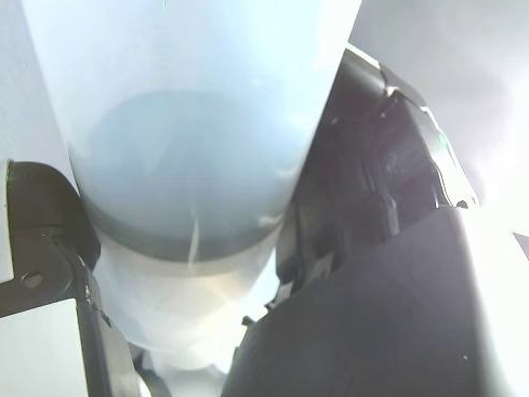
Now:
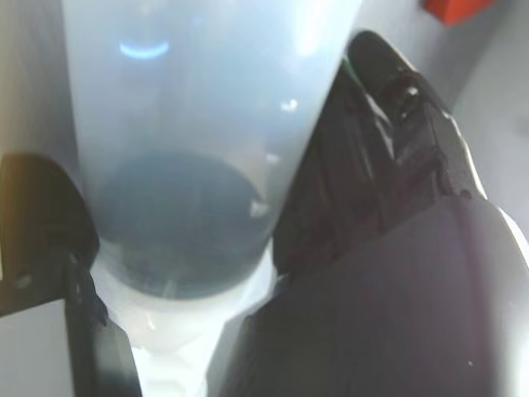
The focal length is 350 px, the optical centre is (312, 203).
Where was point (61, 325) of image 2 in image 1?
moved
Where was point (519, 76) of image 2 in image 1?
out of view
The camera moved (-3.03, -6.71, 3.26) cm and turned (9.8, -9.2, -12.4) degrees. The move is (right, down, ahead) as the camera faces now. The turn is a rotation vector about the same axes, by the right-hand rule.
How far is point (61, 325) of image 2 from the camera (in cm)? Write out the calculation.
In image 1: it moved, so can't triangulate
Depth: about 6.6 cm
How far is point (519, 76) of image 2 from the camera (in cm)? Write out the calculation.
In image 1: out of view, so can't triangulate
Depth: about 26.7 cm
